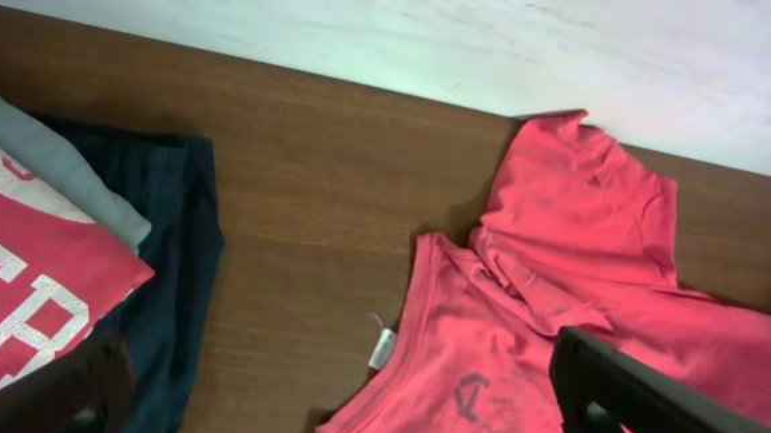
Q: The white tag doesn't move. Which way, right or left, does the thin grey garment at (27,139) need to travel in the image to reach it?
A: Right.
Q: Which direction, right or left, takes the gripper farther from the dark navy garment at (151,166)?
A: Right.
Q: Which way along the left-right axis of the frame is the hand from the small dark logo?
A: Left.
